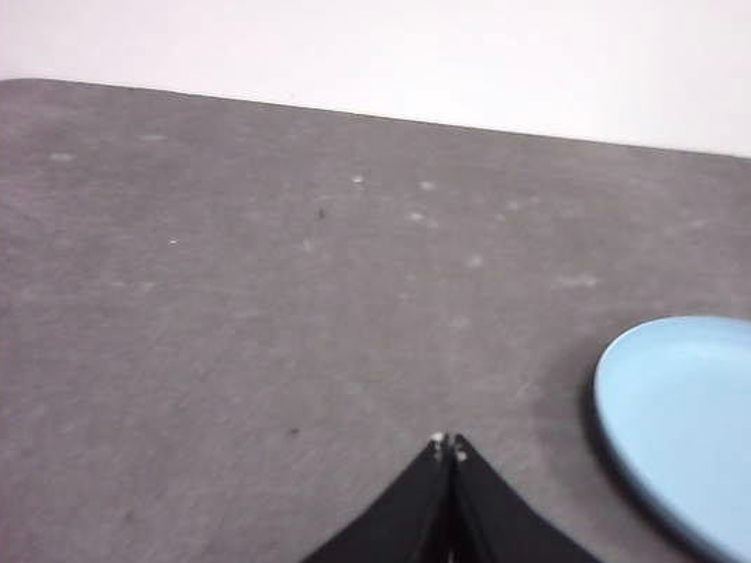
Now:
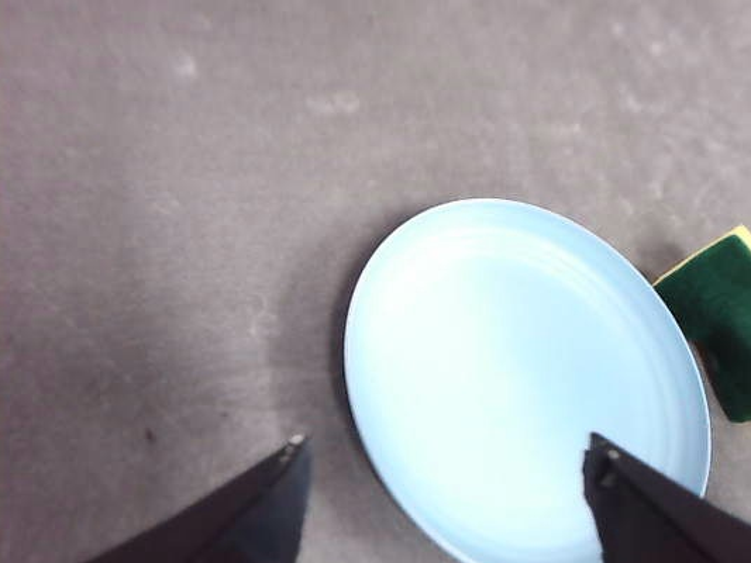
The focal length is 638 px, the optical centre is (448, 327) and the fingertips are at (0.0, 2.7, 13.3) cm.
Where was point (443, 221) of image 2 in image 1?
[675, 330]
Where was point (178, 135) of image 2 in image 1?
[468, 292]
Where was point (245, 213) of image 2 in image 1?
[514, 332]
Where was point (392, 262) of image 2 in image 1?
[632, 354]
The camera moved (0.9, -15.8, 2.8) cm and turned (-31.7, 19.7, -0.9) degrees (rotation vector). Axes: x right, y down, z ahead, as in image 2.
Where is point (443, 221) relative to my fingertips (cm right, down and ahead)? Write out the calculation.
Match in image 1: (675, 330)
Lens distortion: small
With the camera's turn undone = (675, 330) rotated by (31.7, -19.7, 0.9) degrees = (461, -51)
Disparity in y = -51 - 221 = -272 px
Pixels from centre = -51 - 327 = -378 px
Depth = (focal length × move down - pixels from centre × move ahead) / disparity = (638 × (-15.8) - (-378) × 2.8) / (-272) = (-10080.4 - (-1058.4)) / (-272) = -9022 / (-272) = 33.2 cm
Right of the camera = (x - centre x) × depth / focal length = (443 - 448) × 33.2 / 638 = -0.3 cm
Down from the camera = (y - centre y) × depth / focal length = (221 - 327) × 33.2 / 638 = -5.5 cm
From the fingertips = (right, down, depth) - fingertips = (-0.3, -5.5, 33.2) - (0.0, 2.7, 13.3) = (-0.3, -8.2, 19.9) cm
Would closing now pinch that exact spot? no
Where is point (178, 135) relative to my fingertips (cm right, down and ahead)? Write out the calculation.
Match in image 1: (468, 292)
Lens distortion: small
With the camera's turn undone = (468, 292) rotated by (31.7, -19.7, 0.9) degrees = (218, -138)
Disparity in y = -138 - 135 = -273 px
Pixels from centre = -138 - 327 = -465 px
Depth = (focal length × move down - pixels from centre × move ahead) / disparity = (638 × (-15.8) - (-465) × 2.8) / (-273) = (-10080.4 - (-1302)) / (-273) = -8778.4 / (-273) = 32.2 cm
Right of the camera = (x - centre x) × depth / focal length = (178 - 448) × 32.2 / 638 = -13.6 cm
Down from the camera = (y - centre y) × depth / focal length = (135 - 327) × 32.2 / 638 = -9.7 cm
From the fingertips = (right, down, depth) - fingertips = (-13.6, -9.7, 32.2) - (0.0, 2.7, 13.3) = (-13.6, -12.4, 18.9) cm
Would closing now pinch that exact spot? no
